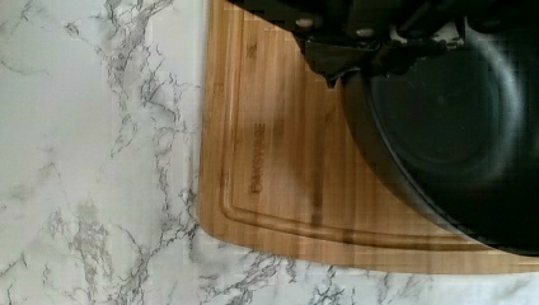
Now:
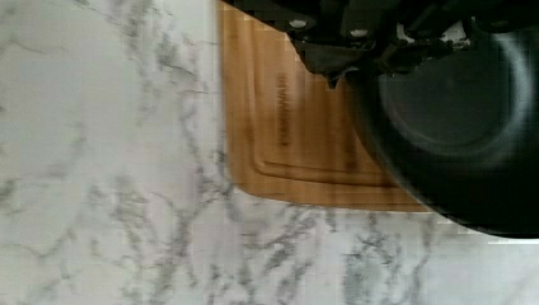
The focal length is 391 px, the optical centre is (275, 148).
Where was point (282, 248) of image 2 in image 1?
[240, 294]
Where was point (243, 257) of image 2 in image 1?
[199, 300]
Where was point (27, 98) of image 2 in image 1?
[1, 116]
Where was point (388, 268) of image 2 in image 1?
out of view
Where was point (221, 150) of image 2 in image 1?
[191, 190]
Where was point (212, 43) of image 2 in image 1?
[197, 86]
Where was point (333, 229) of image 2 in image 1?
[293, 279]
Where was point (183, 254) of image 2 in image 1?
[138, 292]
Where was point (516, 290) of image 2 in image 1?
out of view
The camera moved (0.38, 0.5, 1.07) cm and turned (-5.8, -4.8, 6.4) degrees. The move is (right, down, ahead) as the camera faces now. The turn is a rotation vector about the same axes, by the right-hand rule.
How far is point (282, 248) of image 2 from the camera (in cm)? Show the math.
Match in image 1: (240, 294)
Lens distortion: small
Corrected for the turn = (240, 294) rotated by (5.8, 4.8, -6.4) degrees = (287, 251)
Parallax in x = 287 - 282 = 5 px, too small to triangulate
Depth by eye: about 27.4 cm
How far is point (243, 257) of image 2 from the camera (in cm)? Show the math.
Match in image 1: (199, 300)
Lens distortion: small
Corrected for the turn = (199, 300) rotated by (5.8, 4.8, -6.4) degrees = (249, 260)
Parallax in x = 249 - 243 = 6 px, too small to triangulate
Depth by eye: about 27.7 cm
